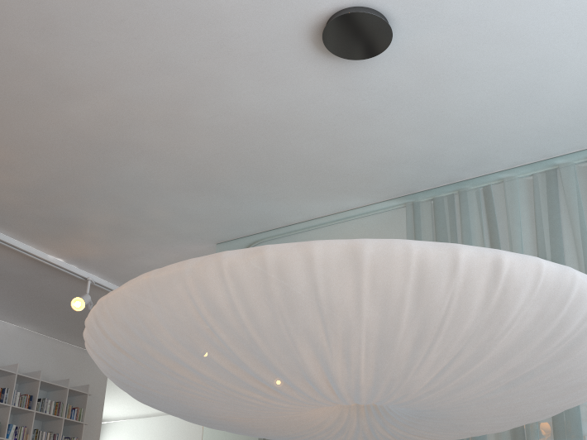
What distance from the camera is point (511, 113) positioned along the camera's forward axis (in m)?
2.94

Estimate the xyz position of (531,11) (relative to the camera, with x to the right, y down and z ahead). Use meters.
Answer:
(0.79, -0.69, 2.44)

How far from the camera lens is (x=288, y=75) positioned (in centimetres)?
278

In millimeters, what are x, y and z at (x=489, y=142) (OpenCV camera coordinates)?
(841, -330, 3134)

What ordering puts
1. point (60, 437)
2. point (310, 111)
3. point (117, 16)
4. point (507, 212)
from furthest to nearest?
point (60, 437)
point (507, 212)
point (310, 111)
point (117, 16)

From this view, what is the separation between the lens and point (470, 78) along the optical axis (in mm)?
2758

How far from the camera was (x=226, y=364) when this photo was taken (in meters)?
1.58

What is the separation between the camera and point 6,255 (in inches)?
171

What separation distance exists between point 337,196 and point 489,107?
0.94m

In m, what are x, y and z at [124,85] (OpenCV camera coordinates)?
(-0.65, -0.51, 2.86)

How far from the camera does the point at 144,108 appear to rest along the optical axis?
2.99m

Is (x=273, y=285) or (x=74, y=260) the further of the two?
(x=74, y=260)

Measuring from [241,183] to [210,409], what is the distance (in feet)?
5.80

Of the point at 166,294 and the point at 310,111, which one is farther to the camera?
the point at 310,111

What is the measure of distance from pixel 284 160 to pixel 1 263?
213 centimetres

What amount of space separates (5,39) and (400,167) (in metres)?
1.69

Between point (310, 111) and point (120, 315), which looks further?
point (310, 111)

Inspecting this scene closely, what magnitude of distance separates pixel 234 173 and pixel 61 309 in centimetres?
237

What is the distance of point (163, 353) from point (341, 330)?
0.44m

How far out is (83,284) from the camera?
472cm

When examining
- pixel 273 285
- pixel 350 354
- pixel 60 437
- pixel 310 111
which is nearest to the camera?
pixel 273 285

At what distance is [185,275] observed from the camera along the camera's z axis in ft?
4.78

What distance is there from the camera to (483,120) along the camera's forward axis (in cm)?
299
